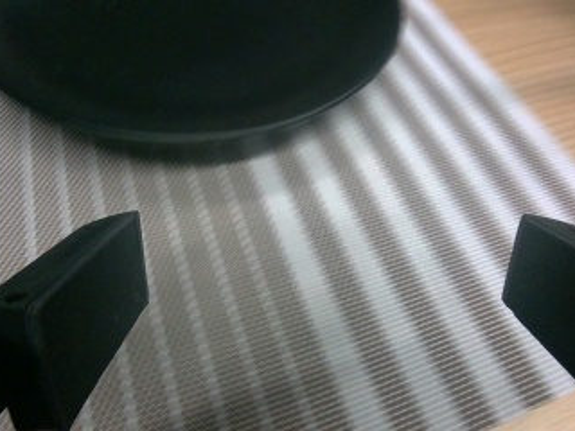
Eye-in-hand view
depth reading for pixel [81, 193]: 15.9 cm
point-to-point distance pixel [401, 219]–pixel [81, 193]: 13.3 cm
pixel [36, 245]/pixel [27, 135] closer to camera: Pixel [36, 245]
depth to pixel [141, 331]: 13.3 cm
